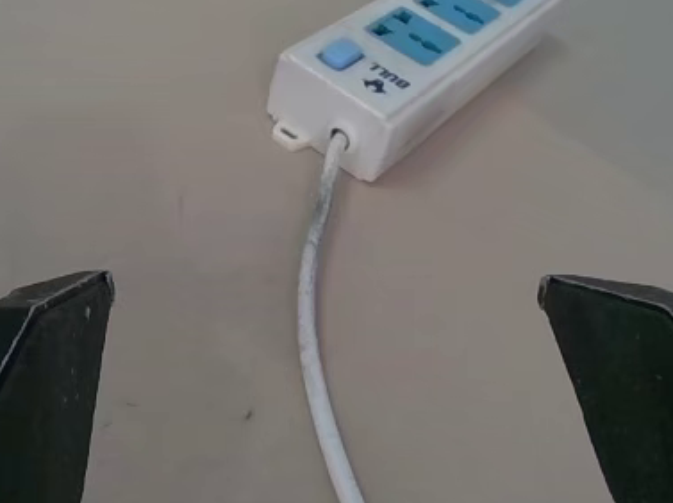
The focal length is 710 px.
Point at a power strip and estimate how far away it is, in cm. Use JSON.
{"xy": [384, 74], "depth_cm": 27.5}
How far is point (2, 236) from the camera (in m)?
0.23
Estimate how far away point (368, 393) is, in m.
0.22
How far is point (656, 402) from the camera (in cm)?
7.7
